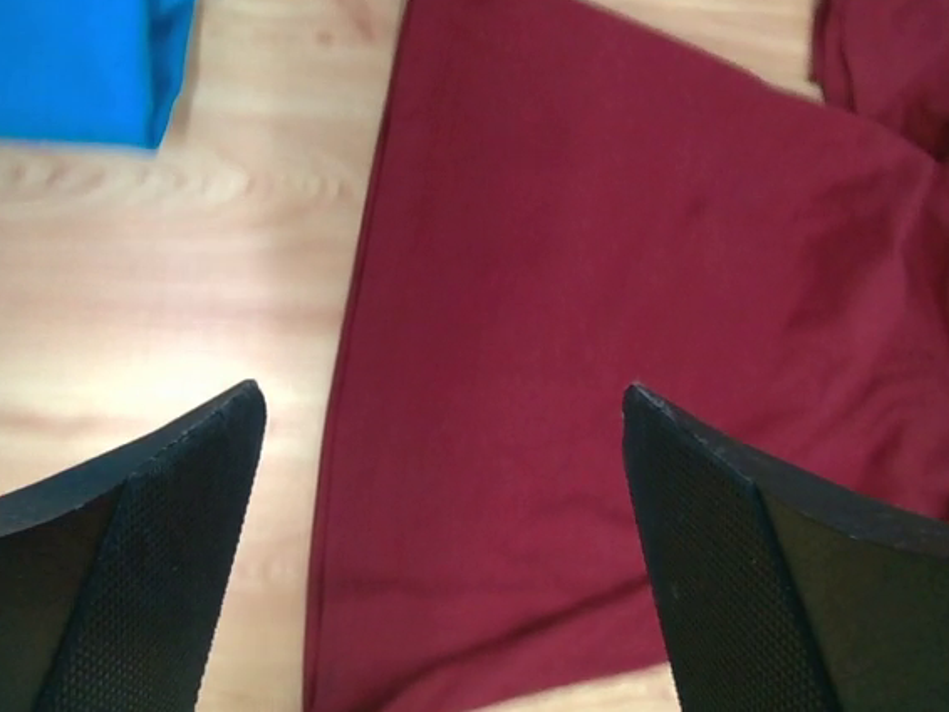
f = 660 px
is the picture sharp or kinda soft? soft and a bit blurry
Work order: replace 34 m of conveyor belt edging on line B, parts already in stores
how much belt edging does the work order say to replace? The work order says to replace 34 m of edging.
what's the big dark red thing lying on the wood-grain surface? a piece of fabric
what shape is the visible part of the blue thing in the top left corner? The visible part is roughly rectangular with fairly straight edges.
Checking alignment with the spot near 32,9: does the arm go left or right? left
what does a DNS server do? It translates domain names into IP addresses so computers can find each other.
How far forward must the end effector still travel before its fingertips draw level with the spot near 32,9? around 16.0 centimeters
